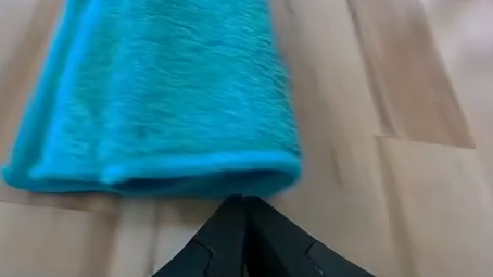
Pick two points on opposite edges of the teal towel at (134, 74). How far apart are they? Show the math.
Real span ≈ 8.7 cm
Opposite edges: (41, 74), (285, 74)
Span in pixels = 285 − 41 = 244 px
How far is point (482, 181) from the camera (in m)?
0.133
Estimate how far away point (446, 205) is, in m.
0.126
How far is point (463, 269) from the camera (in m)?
0.114
